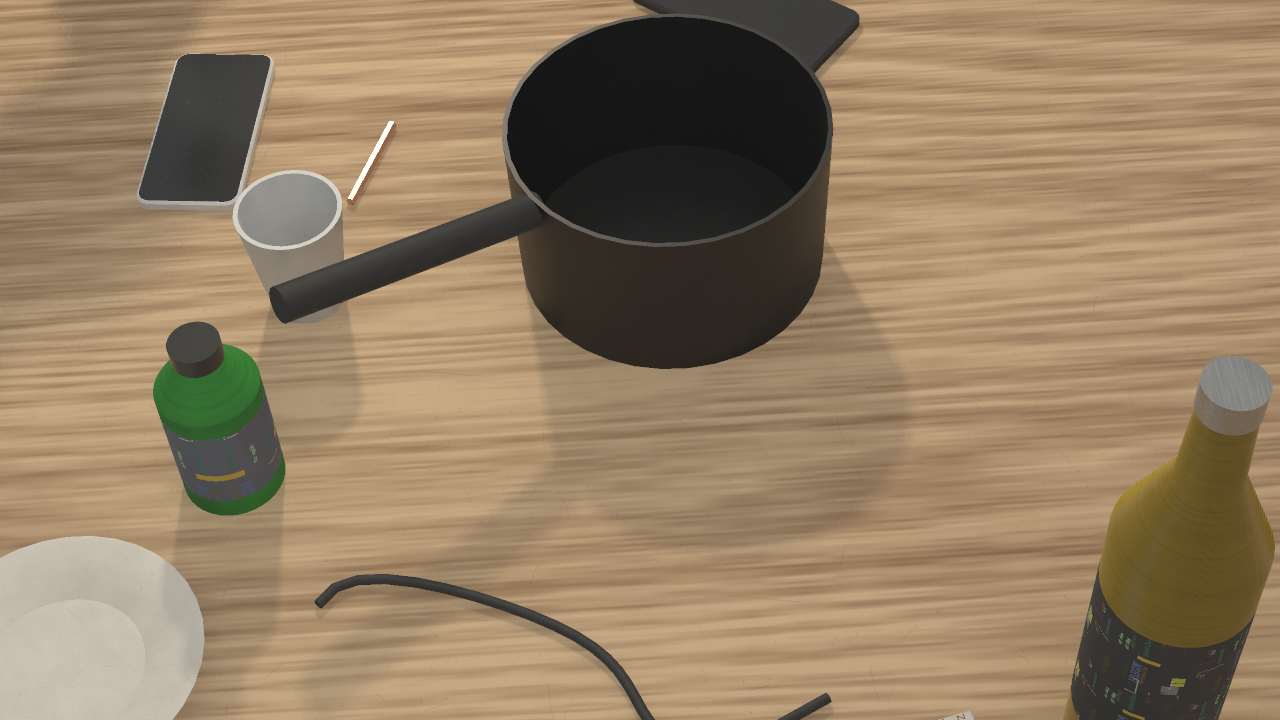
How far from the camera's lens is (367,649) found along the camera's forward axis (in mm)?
1174

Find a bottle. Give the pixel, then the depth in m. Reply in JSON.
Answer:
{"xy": [218, 422], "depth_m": 1.170}

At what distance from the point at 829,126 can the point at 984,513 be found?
9.79 inches

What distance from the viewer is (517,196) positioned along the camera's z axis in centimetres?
123.4

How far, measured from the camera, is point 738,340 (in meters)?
1.285

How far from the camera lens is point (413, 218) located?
138.3 cm

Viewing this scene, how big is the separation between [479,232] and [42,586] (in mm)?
321

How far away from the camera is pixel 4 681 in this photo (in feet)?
3.822

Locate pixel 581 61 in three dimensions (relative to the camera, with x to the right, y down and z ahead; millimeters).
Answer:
(-37, -190, 1333)

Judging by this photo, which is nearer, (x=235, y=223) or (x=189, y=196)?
(x=235, y=223)

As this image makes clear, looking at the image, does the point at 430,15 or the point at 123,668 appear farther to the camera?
the point at 430,15

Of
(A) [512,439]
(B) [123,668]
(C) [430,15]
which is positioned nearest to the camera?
(B) [123,668]

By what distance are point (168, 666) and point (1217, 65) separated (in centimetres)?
80.9

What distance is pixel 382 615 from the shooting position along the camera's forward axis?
1188 millimetres

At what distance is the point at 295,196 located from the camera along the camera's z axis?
4.306ft

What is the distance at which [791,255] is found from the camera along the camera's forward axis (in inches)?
49.53

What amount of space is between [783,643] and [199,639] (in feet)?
1.064

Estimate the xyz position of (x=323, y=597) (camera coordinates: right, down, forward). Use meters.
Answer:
(-0.180, 0.135, 1.190)
